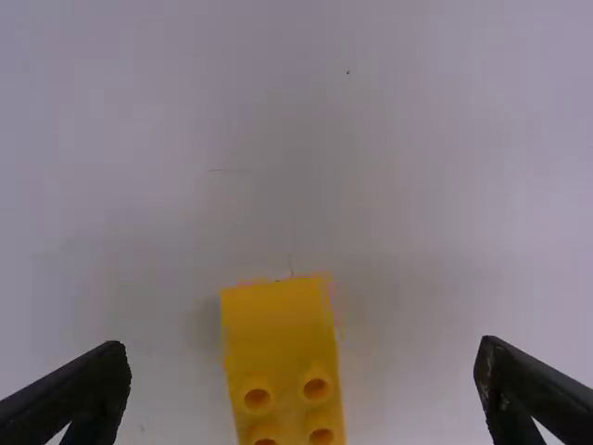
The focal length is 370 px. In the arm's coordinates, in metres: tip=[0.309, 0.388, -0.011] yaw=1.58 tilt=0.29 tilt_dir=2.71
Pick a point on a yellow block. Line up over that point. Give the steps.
Yellow block: pixel (283, 344)
Where the gripper would land: (300, 360)
Error right in the picture ≈ -0.004 m
Error up in the picture ≈ 0.005 m
Picture right, in the arm's axes = (cos(yaw), sin(yaw)) = (cos(1.58), sin(1.58)) = (-0.009, 1.000)
Picture up, in the arm's axes = (-sin(yaw), cos(yaw)) = (-1.000, -0.009)
Move = error right × picture right + error up × picture up = -0.004 × (-0.009, 1.000) + 0.005 × (-1.000, -0.009) = (-0.005, -0.004) m
Goal = tip + move = (0.309, 0.388) + (-0.005, -0.004) = (0.304, 0.384) m
Length of the move = √((-0.005)² + (-0.004)²) = 0.006 m
Already lined up (within 0.02 m)? 0.006 < 0.02, so yes
